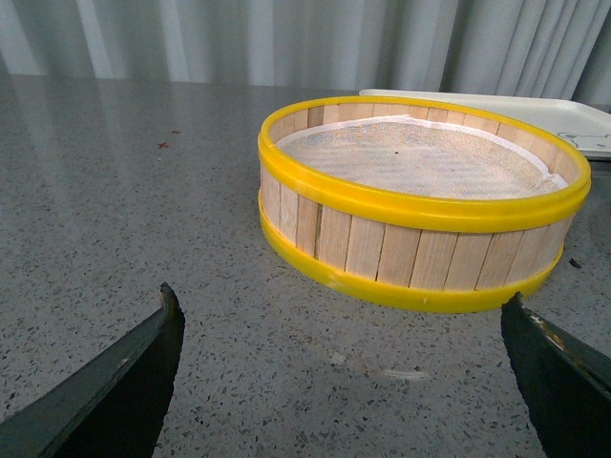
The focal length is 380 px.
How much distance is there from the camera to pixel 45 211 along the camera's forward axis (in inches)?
11.15

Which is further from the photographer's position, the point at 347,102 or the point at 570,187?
the point at 347,102

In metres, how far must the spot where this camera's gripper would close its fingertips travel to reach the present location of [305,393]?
0.074

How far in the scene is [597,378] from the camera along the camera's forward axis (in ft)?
0.234

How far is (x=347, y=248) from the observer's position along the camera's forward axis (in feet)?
0.660

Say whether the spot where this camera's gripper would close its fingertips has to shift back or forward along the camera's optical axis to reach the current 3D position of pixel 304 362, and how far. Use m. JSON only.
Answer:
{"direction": "forward", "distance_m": 0.072}

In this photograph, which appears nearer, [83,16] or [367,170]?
[367,170]

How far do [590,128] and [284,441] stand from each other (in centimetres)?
67.0

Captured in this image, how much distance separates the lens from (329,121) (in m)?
0.350

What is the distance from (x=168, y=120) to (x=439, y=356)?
0.450m

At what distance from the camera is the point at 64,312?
0.194 meters

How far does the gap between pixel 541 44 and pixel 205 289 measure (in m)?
0.720

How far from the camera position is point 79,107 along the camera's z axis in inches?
21.15

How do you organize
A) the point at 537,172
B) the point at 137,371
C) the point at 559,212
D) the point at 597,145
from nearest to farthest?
the point at 137,371 < the point at 559,212 < the point at 537,172 < the point at 597,145

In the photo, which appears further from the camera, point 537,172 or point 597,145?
point 597,145

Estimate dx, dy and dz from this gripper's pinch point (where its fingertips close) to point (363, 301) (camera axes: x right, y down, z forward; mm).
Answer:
(23, 15, 110)

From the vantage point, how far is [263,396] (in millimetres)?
158

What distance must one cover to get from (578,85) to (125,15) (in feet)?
2.744

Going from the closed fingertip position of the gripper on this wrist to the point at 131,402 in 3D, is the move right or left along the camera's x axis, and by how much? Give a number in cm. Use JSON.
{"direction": "left", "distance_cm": 4.3}

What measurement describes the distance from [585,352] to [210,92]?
68.8 centimetres

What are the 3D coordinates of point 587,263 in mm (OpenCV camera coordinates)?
(190, 20, 254)

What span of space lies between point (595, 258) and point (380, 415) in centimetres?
20.9

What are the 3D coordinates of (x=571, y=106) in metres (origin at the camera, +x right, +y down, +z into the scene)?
(0.471, -0.227, 0.667)

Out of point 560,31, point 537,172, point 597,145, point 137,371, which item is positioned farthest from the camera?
point 560,31

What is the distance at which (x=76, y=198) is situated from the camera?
301mm

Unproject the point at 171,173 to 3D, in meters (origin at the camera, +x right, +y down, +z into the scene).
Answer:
(-0.124, -0.057, 0.352)

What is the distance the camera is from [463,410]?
15.6 centimetres
